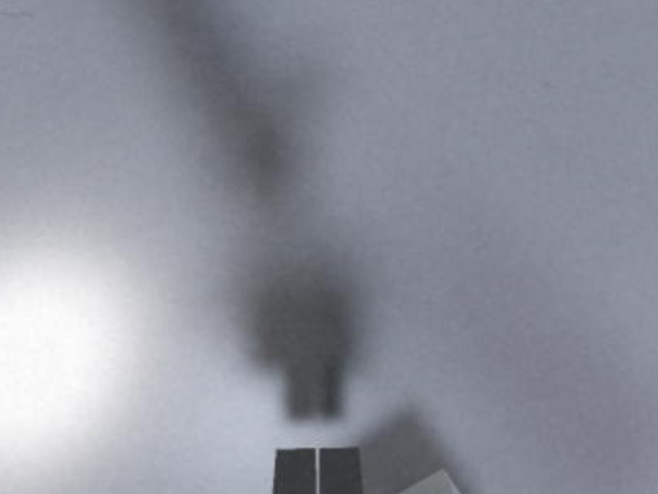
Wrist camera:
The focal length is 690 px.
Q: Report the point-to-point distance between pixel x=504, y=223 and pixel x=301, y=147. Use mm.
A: 46 millimeters
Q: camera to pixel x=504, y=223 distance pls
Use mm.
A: 147 millimeters
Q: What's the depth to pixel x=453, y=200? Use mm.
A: 145 millimeters
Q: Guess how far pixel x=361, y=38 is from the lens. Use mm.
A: 136 millimeters
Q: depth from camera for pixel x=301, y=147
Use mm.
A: 141 millimeters
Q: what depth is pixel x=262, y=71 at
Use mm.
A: 137 millimeters
